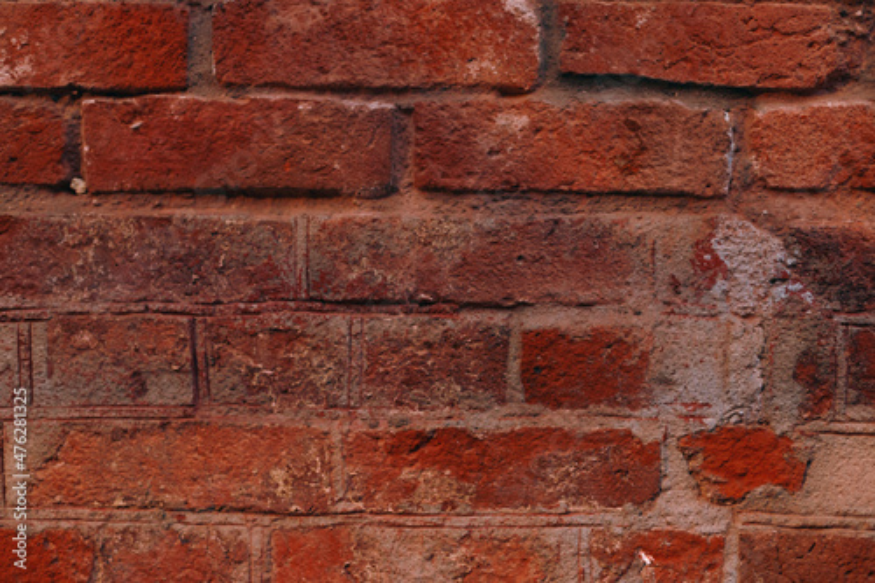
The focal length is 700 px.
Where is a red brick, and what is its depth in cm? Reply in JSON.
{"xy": [476, 259], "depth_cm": 49.0}
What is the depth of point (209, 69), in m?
0.487
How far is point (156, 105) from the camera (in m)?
0.483
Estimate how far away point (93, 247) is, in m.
0.491
